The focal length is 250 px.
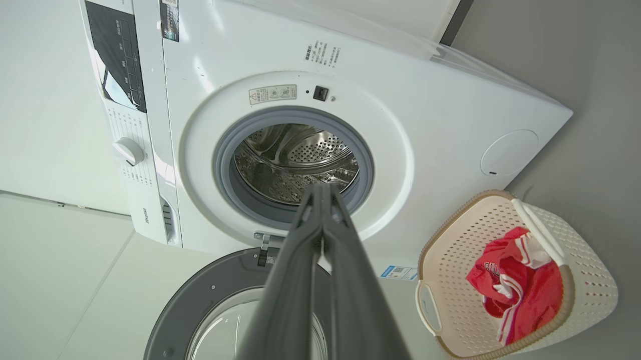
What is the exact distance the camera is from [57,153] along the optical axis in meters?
1.091

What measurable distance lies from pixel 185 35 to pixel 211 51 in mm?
38

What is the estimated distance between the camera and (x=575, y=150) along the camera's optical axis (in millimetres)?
441

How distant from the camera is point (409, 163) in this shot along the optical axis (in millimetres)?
496

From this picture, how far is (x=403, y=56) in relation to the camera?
0.359 m

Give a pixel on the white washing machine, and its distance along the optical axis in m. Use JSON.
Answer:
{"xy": [430, 94], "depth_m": 0.397}

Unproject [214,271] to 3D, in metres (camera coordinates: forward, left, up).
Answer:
(0.573, 0.242, -0.220)

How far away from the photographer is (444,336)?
18.89 inches

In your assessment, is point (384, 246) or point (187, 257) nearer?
point (384, 246)

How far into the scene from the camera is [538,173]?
0.502 m

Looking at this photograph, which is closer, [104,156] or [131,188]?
[131,188]

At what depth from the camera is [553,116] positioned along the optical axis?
16.90 inches

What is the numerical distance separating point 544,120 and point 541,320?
343 millimetres

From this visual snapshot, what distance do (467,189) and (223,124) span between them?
1.713 ft

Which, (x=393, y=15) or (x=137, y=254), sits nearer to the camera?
(x=393, y=15)

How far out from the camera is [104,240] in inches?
48.07

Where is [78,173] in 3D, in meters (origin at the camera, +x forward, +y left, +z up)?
(1.168, 1.167, 0.021)

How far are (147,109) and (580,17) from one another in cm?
84.7

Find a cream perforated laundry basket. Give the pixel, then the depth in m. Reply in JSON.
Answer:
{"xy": [580, 270], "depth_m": 0.308}
